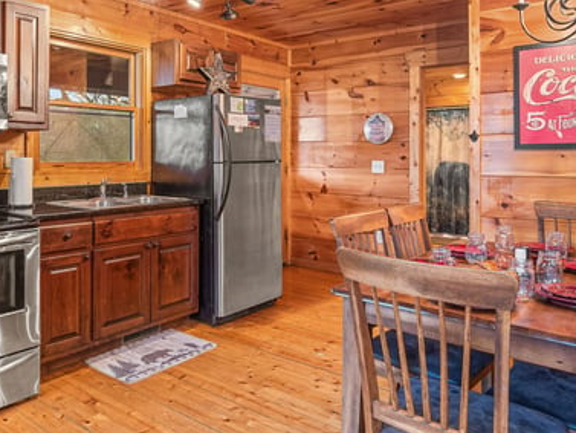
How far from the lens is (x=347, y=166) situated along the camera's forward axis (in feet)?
18.3

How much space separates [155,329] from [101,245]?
2.81 ft

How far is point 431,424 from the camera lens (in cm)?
156

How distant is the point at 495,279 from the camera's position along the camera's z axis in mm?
1325

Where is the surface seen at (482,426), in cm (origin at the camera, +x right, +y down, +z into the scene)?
(53, 57, 166)

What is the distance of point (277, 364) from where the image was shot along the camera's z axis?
330 centimetres

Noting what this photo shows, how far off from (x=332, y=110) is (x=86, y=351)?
3481 mm

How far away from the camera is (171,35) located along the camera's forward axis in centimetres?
435

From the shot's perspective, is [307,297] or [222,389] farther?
[307,297]

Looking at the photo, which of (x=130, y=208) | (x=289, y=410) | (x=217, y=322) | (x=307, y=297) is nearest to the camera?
(x=289, y=410)

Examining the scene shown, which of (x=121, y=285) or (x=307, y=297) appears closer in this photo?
(x=121, y=285)

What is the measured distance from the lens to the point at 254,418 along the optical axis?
267 centimetres

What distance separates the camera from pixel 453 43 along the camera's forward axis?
15.8 ft

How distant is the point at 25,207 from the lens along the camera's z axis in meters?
3.11

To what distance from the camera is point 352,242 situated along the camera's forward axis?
228 cm

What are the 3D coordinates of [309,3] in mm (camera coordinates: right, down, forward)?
(163, -1750, 4317)

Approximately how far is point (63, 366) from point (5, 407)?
49 centimetres

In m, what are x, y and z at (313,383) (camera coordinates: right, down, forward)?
(0.12, 0.89, 3.09)

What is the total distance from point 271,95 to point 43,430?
12.9 feet

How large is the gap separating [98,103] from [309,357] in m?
2.31

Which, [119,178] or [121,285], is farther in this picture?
[119,178]

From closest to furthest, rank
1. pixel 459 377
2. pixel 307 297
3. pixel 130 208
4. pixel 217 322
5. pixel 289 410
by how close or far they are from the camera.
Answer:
pixel 459 377
pixel 289 410
pixel 130 208
pixel 217 322
pixel 307 297

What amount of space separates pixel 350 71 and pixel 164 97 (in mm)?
2056
